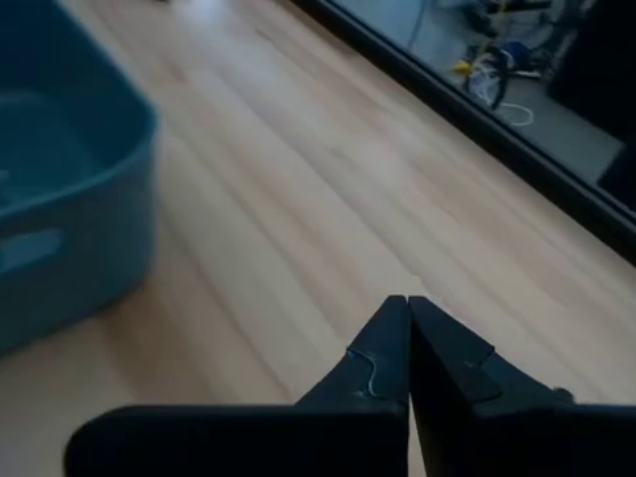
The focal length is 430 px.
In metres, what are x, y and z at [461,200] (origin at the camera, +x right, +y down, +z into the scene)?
(0.095, -0.025, 0.278)

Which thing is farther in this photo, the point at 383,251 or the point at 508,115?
the point at 508,115

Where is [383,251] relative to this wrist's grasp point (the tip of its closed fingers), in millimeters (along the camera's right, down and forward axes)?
(16, -12, 136)

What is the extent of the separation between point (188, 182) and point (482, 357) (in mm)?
224

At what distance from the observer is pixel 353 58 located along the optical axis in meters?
0.388

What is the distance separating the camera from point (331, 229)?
249mm

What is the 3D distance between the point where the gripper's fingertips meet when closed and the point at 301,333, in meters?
0.104

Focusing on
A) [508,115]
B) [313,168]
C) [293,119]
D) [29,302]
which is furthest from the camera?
[508,115]

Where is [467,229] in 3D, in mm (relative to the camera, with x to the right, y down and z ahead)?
(93, -5, 261)

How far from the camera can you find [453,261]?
0.243 metres

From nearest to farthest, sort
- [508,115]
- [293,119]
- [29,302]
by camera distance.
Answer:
[29,302] < [293,119] < [508,115]

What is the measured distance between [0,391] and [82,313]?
38 millimetres

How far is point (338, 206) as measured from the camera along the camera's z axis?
10.35 inches

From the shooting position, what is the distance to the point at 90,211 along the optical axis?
0.484 ft

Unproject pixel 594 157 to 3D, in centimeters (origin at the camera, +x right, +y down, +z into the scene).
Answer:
(126.0, -37.3, 184.6)

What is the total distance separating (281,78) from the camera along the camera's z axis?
35.1cm

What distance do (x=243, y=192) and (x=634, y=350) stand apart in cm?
23.5

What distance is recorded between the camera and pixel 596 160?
72.17 inches

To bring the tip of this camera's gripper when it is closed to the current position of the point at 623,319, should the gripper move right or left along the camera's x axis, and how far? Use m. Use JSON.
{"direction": "right", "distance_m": 0.151}

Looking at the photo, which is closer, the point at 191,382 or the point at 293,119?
the point at 191,382

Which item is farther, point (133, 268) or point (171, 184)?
point (171, 184)

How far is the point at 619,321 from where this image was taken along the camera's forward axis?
0.227 metres

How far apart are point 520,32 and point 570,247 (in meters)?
2.887

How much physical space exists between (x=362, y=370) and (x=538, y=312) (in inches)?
7.70

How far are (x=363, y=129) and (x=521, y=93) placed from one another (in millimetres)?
2219

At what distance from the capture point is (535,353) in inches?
8.20

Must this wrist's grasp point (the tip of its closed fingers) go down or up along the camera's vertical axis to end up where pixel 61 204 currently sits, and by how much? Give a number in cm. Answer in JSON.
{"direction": "up", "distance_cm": 2.9}
